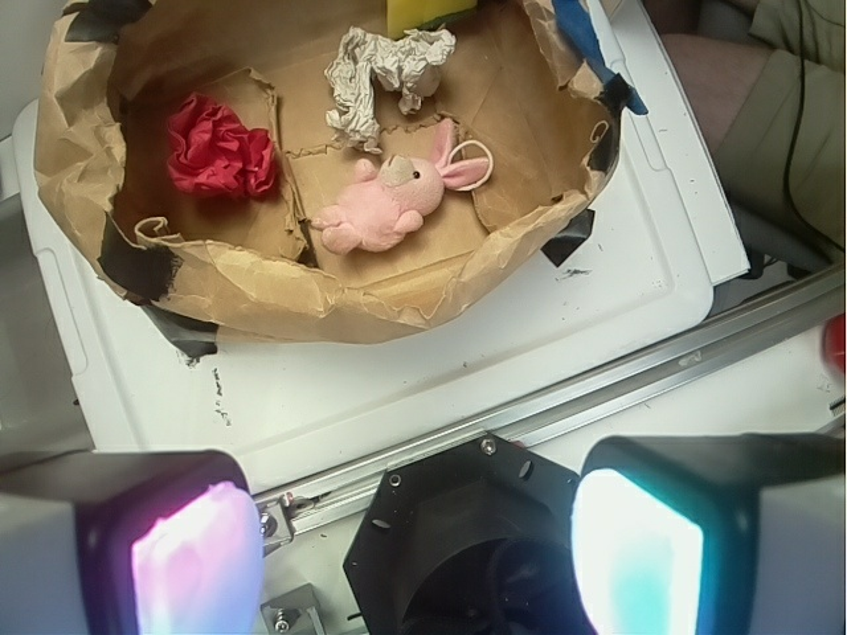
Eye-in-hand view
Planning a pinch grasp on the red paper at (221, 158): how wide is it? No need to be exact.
approx. 5 cm
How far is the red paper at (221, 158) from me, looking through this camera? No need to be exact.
approx. 24 cm
